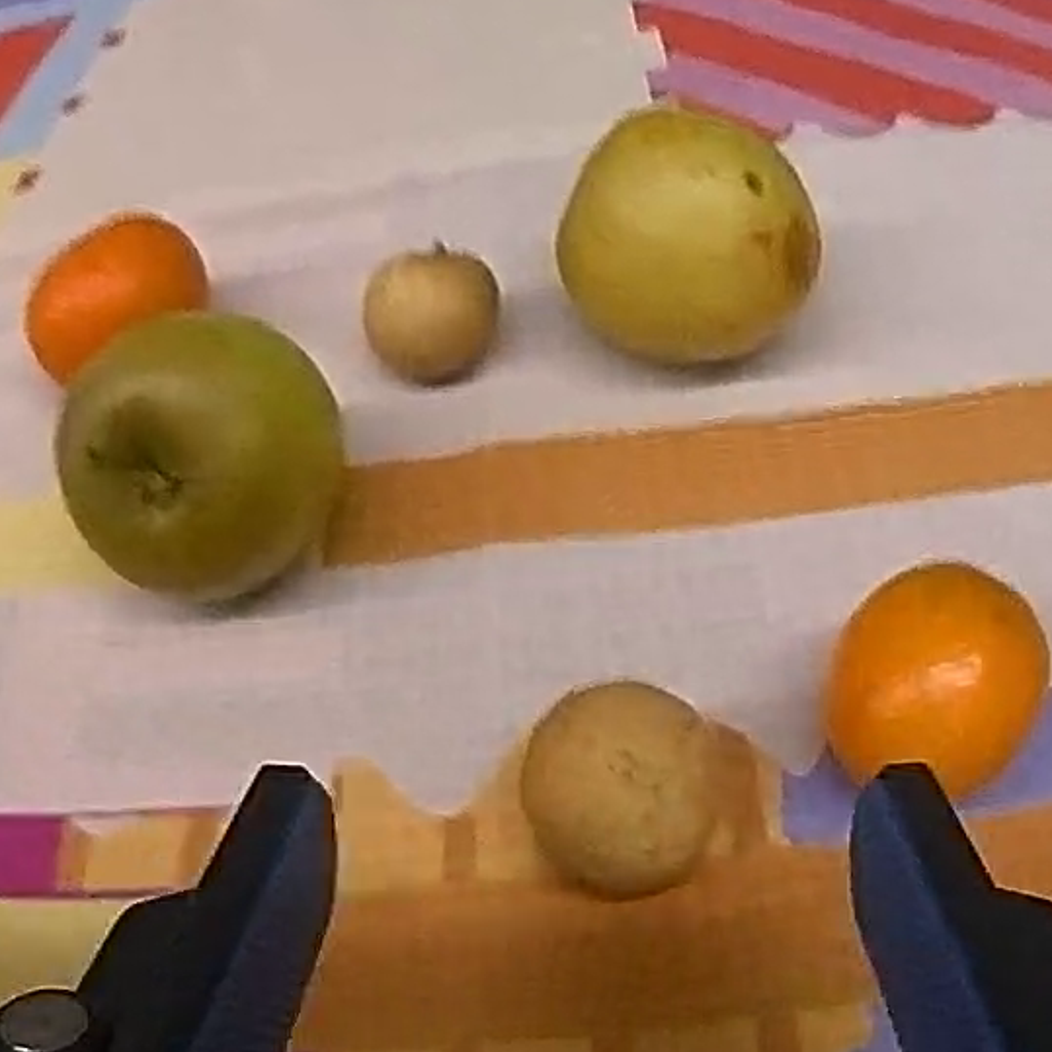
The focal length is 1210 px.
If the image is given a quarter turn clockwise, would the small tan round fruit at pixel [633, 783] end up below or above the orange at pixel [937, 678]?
Above
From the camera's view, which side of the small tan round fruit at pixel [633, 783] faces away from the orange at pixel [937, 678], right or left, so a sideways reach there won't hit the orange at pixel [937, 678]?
Left
